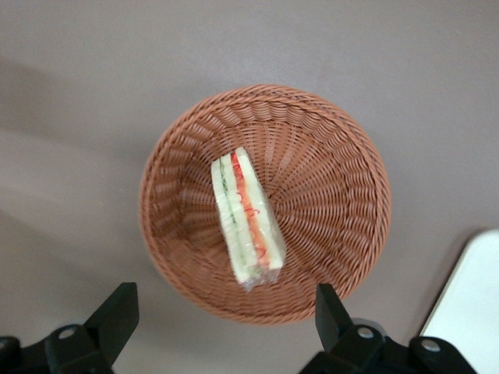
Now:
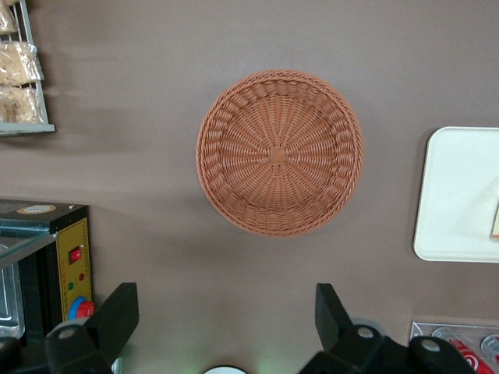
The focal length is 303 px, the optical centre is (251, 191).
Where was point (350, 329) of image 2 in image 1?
on the gripper
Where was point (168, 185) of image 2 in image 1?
[98, 202]
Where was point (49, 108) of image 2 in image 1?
out of view
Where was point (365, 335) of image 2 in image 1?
on the gripper
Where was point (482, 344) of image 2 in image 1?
out of view
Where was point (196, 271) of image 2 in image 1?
hidden
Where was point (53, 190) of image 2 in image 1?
out of view
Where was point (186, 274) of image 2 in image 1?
hidden
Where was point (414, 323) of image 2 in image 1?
out of view
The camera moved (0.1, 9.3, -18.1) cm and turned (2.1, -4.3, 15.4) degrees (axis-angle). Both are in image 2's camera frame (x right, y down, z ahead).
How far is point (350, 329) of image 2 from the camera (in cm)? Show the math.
Match in image 1: it moves with the camera, so can't triangulate
Depth ~ 10.7 cm
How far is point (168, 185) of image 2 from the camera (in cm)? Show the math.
Match in image 1: (98, 202)
Lens distortion: small
Without the rotation = (98, 202) rotated by (-2.1, 4.3, -15.4) degrees = (134, 249)
Disparity in y = 249 - 185 = 64 px
Pixels from centre = 249 - 191 = 58 px
Depth = (focal length * move down - pixels from centre * move ahead) / disparity = (303 * 9.3 - 58 * (-18.1)) / 64 = (2817.9 - (-1049.8)) / 64 = 3867.7 / 64 = 60.4 cm
